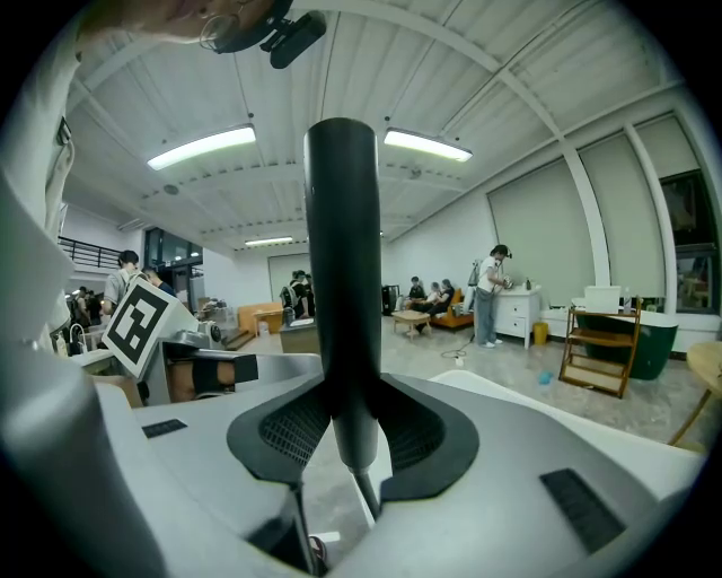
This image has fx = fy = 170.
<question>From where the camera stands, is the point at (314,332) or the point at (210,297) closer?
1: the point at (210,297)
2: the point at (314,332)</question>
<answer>2</answer>
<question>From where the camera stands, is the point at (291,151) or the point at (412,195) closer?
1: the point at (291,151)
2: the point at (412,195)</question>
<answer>1</answer>
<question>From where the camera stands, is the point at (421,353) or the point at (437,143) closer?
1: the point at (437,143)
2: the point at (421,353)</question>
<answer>1</answer>
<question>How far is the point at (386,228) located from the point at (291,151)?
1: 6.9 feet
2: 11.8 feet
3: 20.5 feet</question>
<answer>2</answer>
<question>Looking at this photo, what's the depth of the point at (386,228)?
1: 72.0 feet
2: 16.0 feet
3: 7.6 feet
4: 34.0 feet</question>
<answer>2</answer>
